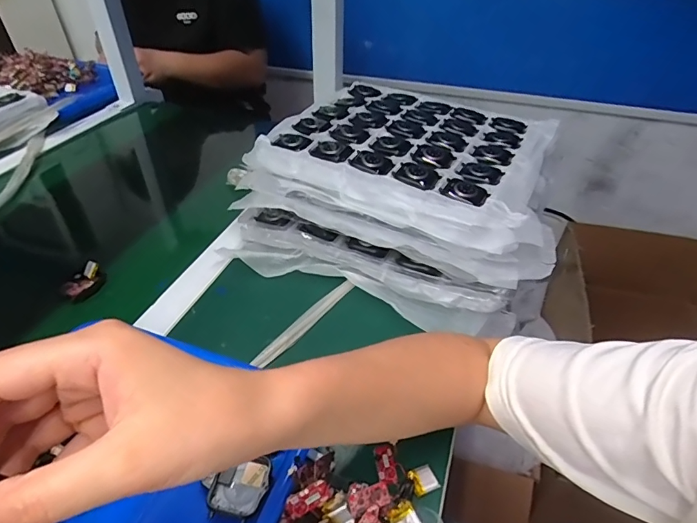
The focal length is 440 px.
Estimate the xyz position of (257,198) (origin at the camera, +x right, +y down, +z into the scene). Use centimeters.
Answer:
(-10.7, -7.4, 51.4)

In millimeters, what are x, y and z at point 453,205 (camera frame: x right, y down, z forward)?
(102, -54, 425)

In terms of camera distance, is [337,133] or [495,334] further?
[337,133]

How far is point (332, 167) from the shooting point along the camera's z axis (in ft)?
1.568

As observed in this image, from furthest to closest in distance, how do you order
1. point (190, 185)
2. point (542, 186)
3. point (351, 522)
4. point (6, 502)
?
point (190, 185)
point (542, 186)
point (351, 522)
point (6, 502)

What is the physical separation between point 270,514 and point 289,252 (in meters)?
0.284

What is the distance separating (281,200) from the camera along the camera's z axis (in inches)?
19.64

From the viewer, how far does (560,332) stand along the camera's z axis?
89.8 centimetres

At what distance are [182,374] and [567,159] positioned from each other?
40.50 inches

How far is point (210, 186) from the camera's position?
1.106 meters

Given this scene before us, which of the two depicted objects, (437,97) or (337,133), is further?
(437,97)

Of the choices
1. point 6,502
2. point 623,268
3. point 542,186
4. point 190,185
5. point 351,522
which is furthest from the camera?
point 190,185

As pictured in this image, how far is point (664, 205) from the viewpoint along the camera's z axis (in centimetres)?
101.3

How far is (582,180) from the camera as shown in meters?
1.020

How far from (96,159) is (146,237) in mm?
800

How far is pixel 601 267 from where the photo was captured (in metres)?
0.933

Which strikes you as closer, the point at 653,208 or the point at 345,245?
the point at 345,245

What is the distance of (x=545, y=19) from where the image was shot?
0.686 metres

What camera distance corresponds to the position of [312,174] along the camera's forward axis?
1.565 ft

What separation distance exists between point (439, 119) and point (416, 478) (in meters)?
0.415

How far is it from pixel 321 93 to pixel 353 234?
322 mm

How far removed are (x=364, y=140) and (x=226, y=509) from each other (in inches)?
15.75

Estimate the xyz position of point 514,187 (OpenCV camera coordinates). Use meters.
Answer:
(0.172, -0.077, 0.454)
